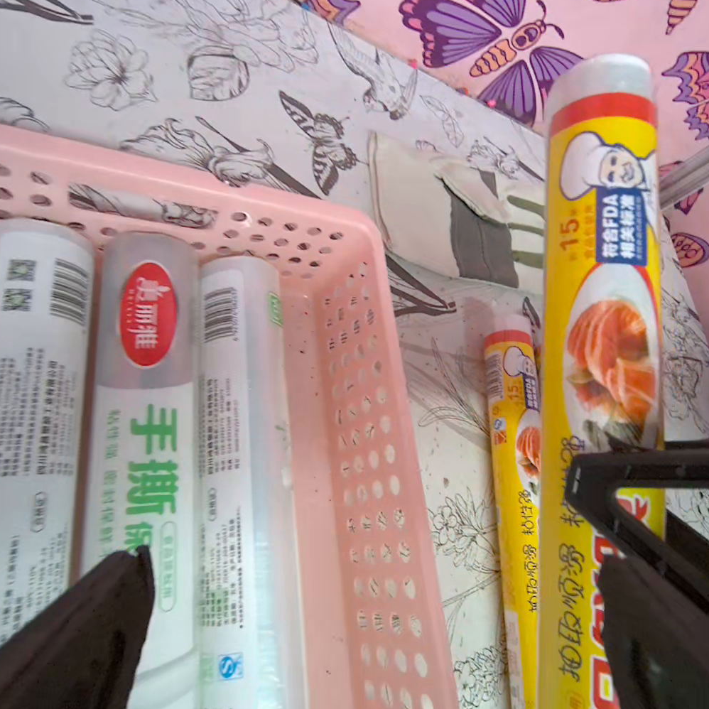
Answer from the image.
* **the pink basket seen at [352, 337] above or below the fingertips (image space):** above
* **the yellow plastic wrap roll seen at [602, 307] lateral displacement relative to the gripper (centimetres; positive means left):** -7.4
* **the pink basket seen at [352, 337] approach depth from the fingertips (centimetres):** 19.5
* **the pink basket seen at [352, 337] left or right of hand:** left
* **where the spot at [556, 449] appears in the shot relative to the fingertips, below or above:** above
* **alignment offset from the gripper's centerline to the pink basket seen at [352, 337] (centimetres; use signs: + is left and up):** [1.5, -5.9]
